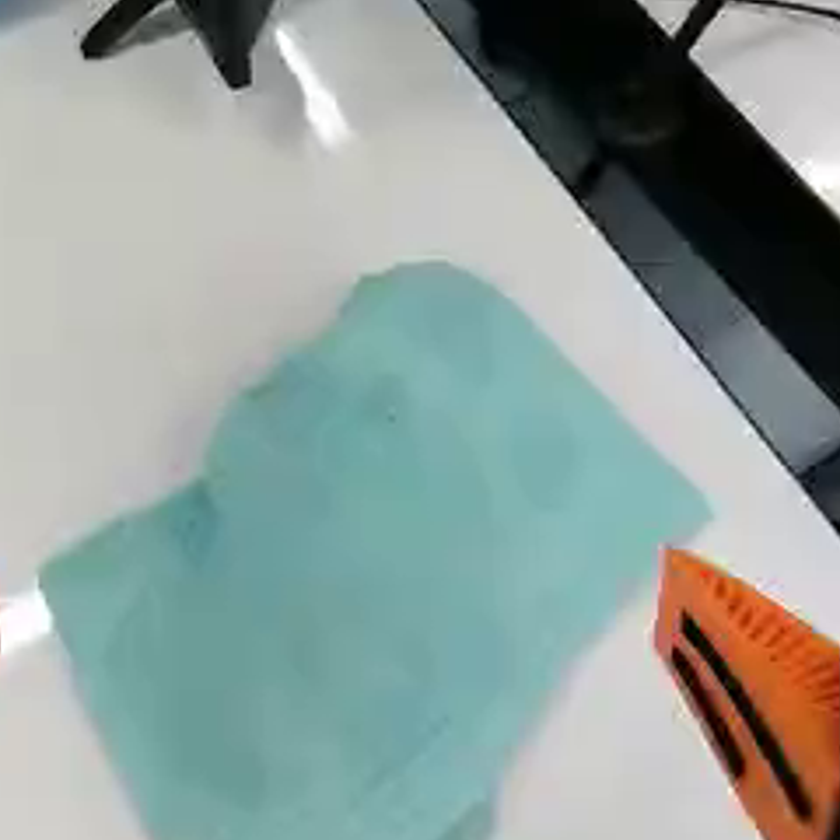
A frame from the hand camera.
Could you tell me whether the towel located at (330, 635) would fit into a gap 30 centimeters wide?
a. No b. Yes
b
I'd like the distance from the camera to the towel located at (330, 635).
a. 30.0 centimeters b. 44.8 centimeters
a
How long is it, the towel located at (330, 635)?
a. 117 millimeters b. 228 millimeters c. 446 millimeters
b
